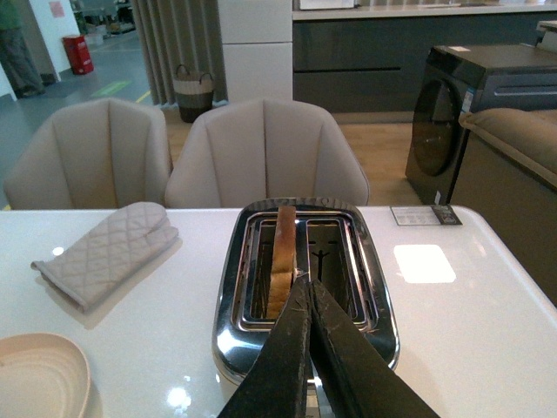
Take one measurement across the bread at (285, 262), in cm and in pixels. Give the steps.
Physical size ≈ 2.1 cm
Edge pixels: (272, 261), (295, 264)
Size in the image = √((295 - 272)² + (264 - 261)²) = 23 px
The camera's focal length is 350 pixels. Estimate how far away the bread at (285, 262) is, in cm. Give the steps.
Depth = focal length · physical size / size in the image = 350 · 2.1 / 23 = 32.0 cm
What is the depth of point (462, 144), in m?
1.682
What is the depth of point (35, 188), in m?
0.933
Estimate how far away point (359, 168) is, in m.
0.847
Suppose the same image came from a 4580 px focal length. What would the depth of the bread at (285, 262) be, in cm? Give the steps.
Depth = focal length · physical size / size in the image = 4580 · 2.1 / 23 = 418.2 cm
